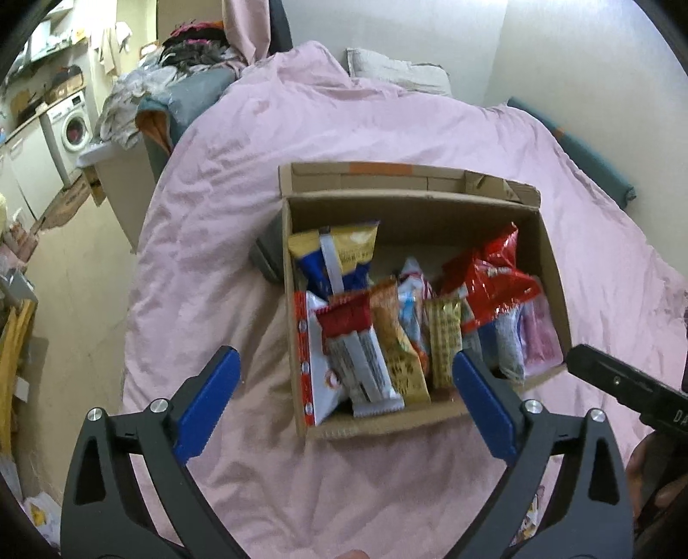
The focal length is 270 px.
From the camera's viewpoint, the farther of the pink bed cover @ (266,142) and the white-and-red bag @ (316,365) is the pink bed cover.
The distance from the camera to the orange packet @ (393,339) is 7.7 inches.
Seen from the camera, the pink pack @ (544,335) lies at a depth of 8.8 inches.
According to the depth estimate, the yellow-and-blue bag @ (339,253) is 7.9 inches from the camera.
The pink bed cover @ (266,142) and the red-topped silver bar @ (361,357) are 17.5 inches apart.
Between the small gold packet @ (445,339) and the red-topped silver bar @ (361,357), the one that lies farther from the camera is the small gold packet.
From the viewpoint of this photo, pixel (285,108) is 22.2 inches away.
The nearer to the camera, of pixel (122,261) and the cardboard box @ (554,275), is the cardboard box @ (554,275).
